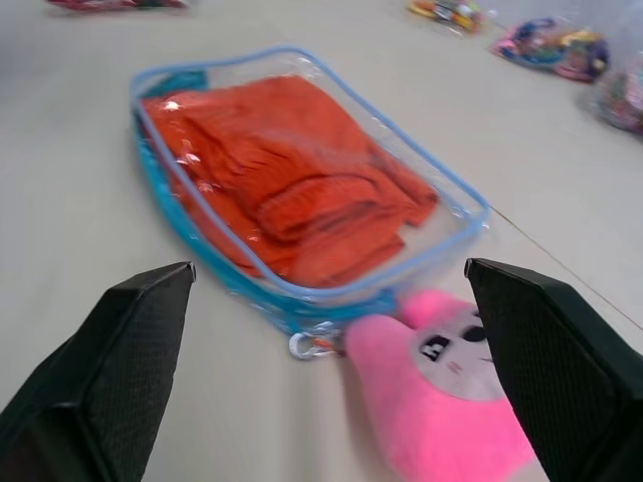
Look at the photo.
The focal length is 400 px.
Operator: For the log: distance between the spot at <299, 327> and the spot at <572, 33> (meters)?
Robot: About 0.615 m
Operator: the depth at the spot at <332, 279> (meters)?
Robot: About 0.235 m
Operator: Would you say the spot at <541, 345> sits under 0.05 m away from the camera? (yes/no)
Robot: No
Operator: Estimate how far from the lens the spot at <147, 383> is. Measure in meters.
Robot: About 0.071 m
Operator: Nearer to camera: the spot at <96, 326>, or the spot at <572, 33>?
Robot: The spot at <96, 326>
Operator: what is distance of the spot at <299, 327> to the camera
Measure in meters.
Robot: About 0.221 m
Operator: depth of the spot at <320, 170>
Measure in meters.
Robot: About 0.271 m
